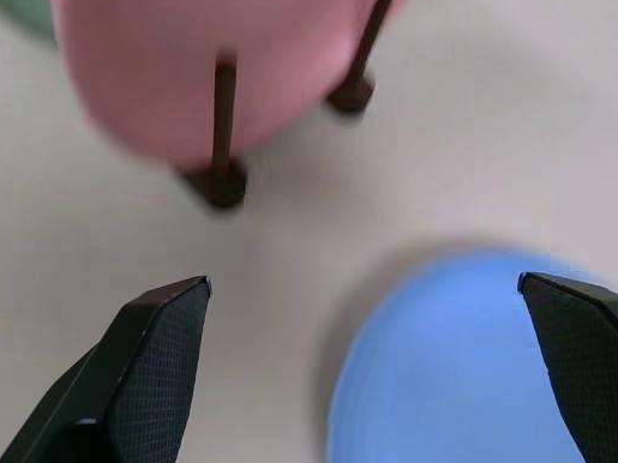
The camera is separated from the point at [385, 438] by 0.21 m.
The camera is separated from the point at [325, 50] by 0.23 m.
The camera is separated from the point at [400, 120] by 0.29 m.
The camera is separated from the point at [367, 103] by 0.28 m.
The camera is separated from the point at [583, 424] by 0.08 m.
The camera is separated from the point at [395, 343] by 0.23 m.
